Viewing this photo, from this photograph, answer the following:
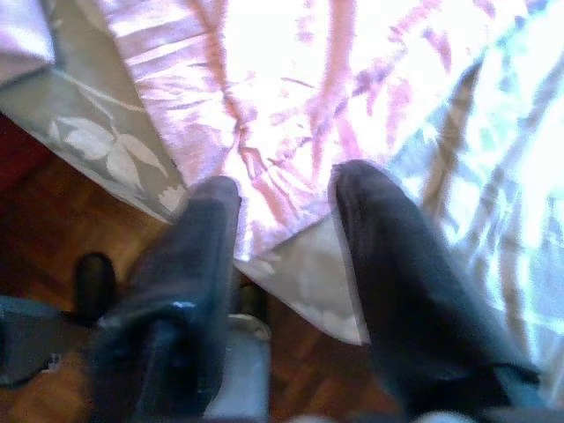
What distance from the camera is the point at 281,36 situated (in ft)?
0.68

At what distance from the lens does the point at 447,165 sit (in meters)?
0.22

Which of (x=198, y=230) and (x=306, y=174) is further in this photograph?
(x=306, y=174)

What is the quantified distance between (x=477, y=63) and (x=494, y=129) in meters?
0.04

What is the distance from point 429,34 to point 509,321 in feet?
0.63

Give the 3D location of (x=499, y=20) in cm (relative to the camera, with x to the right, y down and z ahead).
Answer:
(13.8, -11.8, 21.7)

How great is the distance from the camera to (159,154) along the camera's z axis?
0.23 metres

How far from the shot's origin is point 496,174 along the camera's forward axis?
224 millimetres

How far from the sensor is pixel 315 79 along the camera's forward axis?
0.21 metres

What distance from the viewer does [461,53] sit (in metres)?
0.21

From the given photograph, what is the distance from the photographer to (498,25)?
218mm

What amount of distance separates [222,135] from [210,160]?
0.057 feet

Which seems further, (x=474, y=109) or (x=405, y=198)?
(x=474, y=109)

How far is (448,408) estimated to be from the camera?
65mm

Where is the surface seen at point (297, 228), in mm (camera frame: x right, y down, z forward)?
(11, 12, 218)

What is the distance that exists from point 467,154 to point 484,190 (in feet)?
0.09

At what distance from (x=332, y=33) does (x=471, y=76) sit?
0.302ft

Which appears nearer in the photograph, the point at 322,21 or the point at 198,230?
the point at 198,230

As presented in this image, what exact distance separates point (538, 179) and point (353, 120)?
132 mm

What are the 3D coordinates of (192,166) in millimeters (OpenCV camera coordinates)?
(-54, -26, 219)

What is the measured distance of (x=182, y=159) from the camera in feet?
0.72
